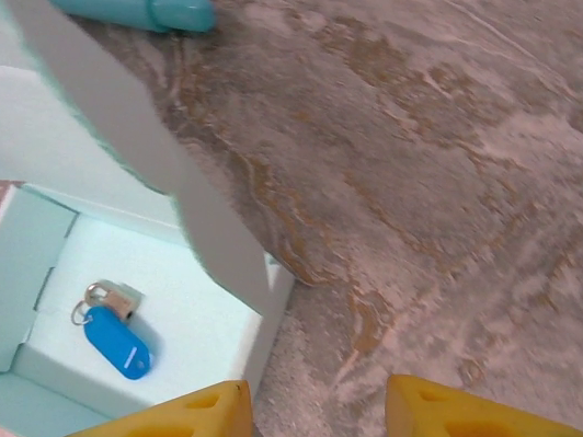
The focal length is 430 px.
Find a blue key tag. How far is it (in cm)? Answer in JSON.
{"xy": [113, 340], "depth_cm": 22.3}
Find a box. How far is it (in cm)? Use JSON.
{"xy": [113, 204], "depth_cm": 20.7}
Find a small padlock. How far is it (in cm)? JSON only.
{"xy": [118, 297], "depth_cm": 23.3}
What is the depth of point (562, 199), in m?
0.201
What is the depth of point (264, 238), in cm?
23.0
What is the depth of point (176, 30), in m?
0.283
